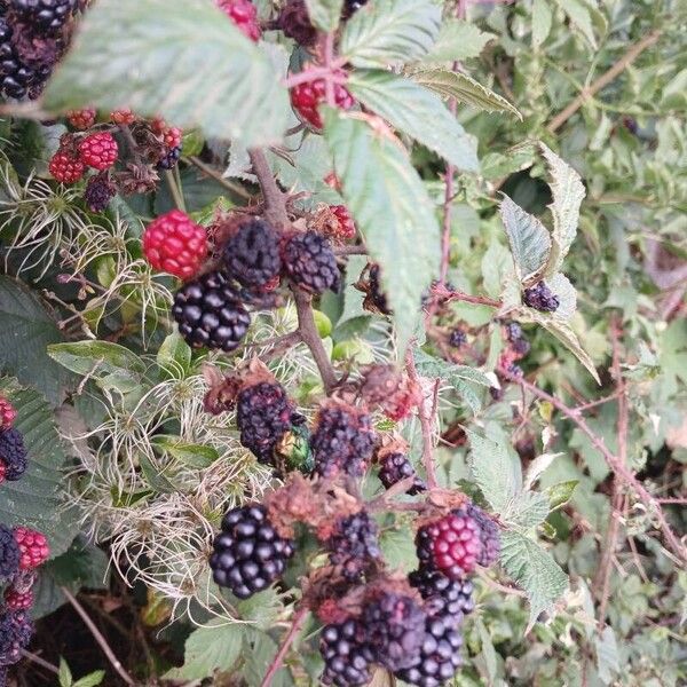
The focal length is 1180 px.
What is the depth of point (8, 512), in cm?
39.2
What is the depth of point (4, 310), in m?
0.41
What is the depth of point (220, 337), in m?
0.27
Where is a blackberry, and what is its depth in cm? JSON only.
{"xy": [249, 552], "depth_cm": 27.0}
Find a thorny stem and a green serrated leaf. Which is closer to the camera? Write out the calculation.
Thorny stem: pixel (424, 424), depth ≈ 34.6 cm
Green serrated leaf: pixel (387, 213), depth ≈ 24.5 cm
Compare the depths: 24.5 < 34.6
Closer to the camera: green serrated leaf
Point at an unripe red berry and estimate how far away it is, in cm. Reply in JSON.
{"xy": [175, 244], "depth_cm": 27.7}
